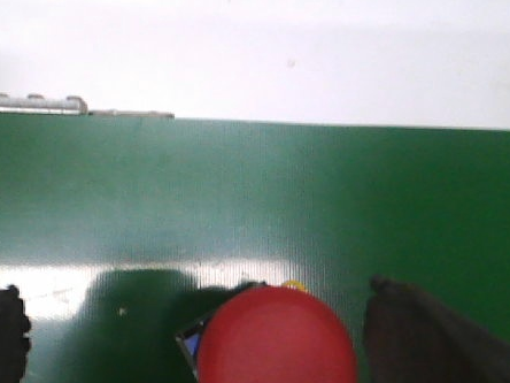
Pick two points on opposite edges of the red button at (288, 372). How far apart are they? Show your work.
Physical span ≈ 3.7 cm
Endpoints: (198, 372), (355, 372)
Span in the image = 355 − 198 = 157 px
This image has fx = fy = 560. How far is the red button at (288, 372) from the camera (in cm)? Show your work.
Depth = focal length × physical span / span in the image = 560 × 3.7 / 157 = 13.2 cm
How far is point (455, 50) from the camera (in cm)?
29.9
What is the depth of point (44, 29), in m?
0.29
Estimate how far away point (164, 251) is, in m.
0.21
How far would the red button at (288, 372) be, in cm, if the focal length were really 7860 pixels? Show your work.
Depth = focal length × physical span / span in the image = 7860 × 3.7 / 157 = 185.2 cm
